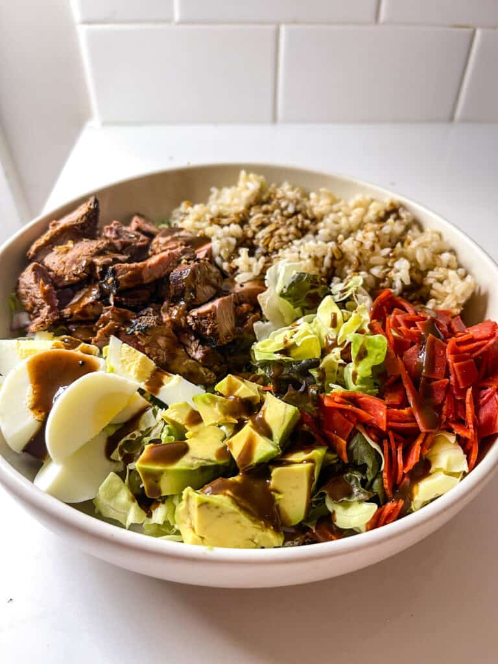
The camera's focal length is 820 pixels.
(1) Checking: how far is the sliced egg wedge at pixel [148, 374] from my camera right now? [cm] Tell me briefly.
Solution: About 35.4 cm from the camera.
(2) depth check: the spot at pixel [430, 279] beyond the diced avocado cube at pixel [221, 523]? Write 1 for yes and 0 for no.
Solution: 1
(3) Hey, which is nearer the camera, the spot at pixel [135, 490] or the grilled steak slice at pixel [164, 347]? Tell me briefly.
Solution: The closer one is the spot at pixel [135, 490].
(4) For the log: distance between the diced avocado cube at pixel [221, 523] and the grilled steak slice at pixel [164, 347]? [cm] Tell me briefly.
Solution: They're about 10.5 cm apart.
